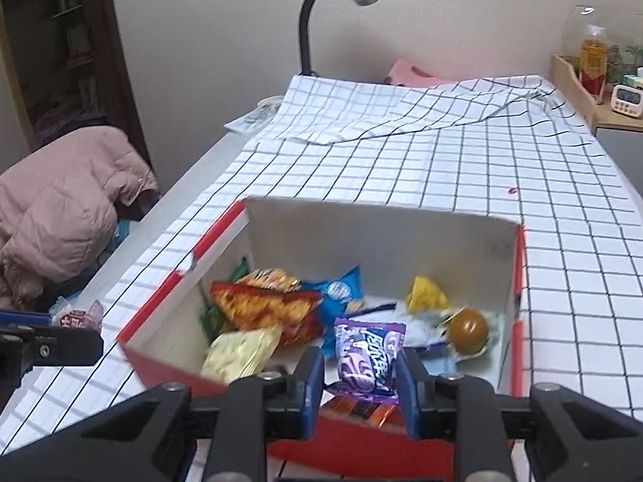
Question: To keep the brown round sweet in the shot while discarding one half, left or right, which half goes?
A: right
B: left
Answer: B

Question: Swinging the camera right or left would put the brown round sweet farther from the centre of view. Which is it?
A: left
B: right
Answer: A

